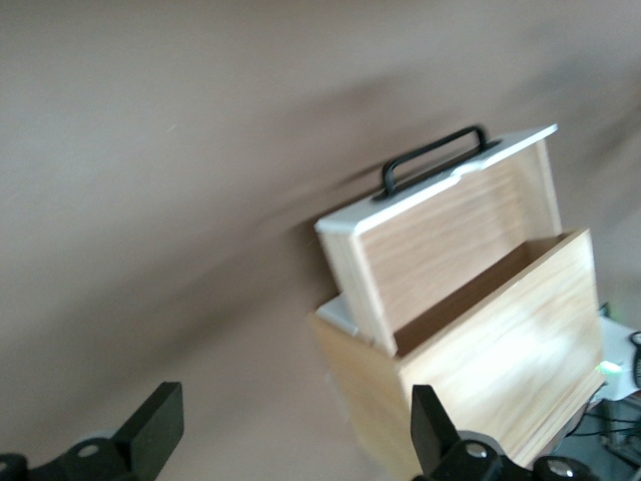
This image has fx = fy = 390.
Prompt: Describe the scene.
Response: A light box with an open compartment and a black handle on its white-edged part stands against a plain beige-grey surface. Two black gripper fingers reach in from the bottom of the view. Some dark cables and a white object with a greenish glow are at the right edge.

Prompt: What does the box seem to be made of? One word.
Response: Wood

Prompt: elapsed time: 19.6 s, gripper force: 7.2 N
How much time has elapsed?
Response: The elapsed time is 19.6 s.

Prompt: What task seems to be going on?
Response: Opening or closing a drawer

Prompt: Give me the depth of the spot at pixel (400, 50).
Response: Seen from the camera, the spot at pixel (400, 50) lies at a depth of 575 millimeters.

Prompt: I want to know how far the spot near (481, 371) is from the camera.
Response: The spot near (481, 371) sits 432 millimeters from the camera.

